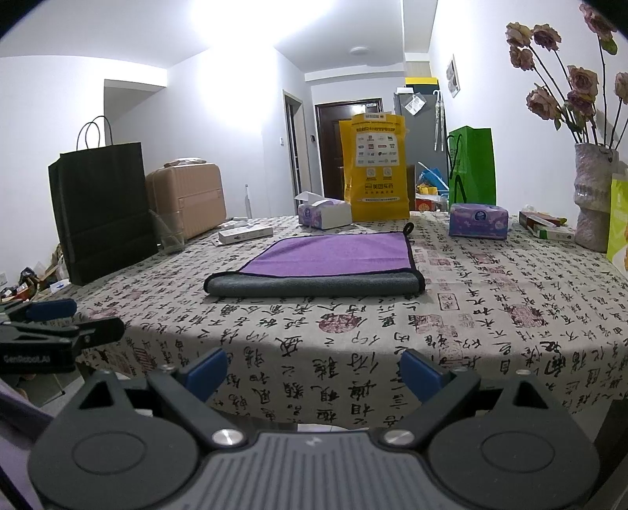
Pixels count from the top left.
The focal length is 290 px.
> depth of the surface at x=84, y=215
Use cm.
50.4 centimetres
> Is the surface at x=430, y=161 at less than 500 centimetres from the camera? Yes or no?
yes
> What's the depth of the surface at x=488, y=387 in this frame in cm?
7.7 centimetres
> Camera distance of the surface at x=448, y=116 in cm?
249.6 centimetres
